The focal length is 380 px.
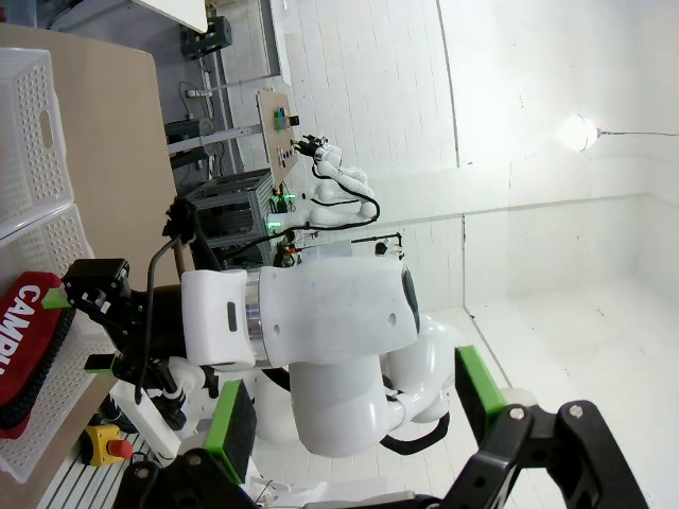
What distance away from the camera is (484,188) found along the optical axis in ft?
14.118

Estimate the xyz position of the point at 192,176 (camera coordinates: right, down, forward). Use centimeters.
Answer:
(-120.7, -68.6, 294.9)

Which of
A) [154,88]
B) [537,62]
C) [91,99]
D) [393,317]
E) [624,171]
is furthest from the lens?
[624,171]

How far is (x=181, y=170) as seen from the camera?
8.996 ft

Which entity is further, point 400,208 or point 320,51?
point 400,208

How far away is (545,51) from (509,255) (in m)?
2.599

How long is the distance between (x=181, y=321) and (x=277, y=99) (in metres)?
2.570

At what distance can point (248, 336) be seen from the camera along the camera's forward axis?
284 mm

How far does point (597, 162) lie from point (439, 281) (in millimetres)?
2636

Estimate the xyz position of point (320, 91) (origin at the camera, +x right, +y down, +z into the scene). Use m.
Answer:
(-0.211, -1.852, 3.956)

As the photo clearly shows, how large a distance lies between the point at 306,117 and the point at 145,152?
11.777ft

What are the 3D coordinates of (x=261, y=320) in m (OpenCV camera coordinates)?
(-0.059, 0.045, 0.284)

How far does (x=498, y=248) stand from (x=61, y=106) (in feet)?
15.770

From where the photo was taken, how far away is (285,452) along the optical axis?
3142mm

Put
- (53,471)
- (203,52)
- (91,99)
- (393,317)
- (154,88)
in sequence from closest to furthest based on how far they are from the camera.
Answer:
(393,317), (53,471), (91,99), (154,88), (203,52)

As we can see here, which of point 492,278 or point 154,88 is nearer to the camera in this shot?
point 154,88

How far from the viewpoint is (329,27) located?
3655 millimetres

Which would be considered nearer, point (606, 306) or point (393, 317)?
point (393, 317)

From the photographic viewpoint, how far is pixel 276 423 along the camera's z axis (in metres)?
0.763

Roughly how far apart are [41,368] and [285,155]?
244.2 centimetres

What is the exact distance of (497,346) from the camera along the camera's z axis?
4048 millimetres

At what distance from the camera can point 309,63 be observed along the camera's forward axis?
3823 millimetres

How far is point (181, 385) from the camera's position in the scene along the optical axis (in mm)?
263
